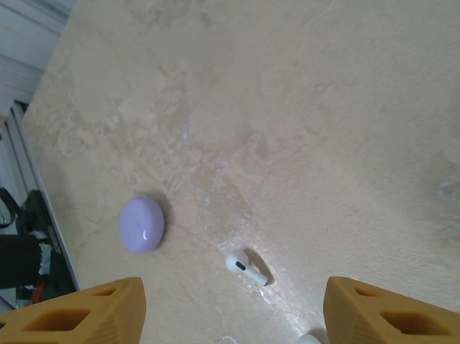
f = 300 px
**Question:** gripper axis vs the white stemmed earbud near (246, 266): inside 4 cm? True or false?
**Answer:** false

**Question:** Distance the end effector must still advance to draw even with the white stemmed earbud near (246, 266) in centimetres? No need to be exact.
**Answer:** 9 cm

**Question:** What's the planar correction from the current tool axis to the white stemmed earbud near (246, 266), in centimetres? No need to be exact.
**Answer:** 1 cm to the right and 7 cm down

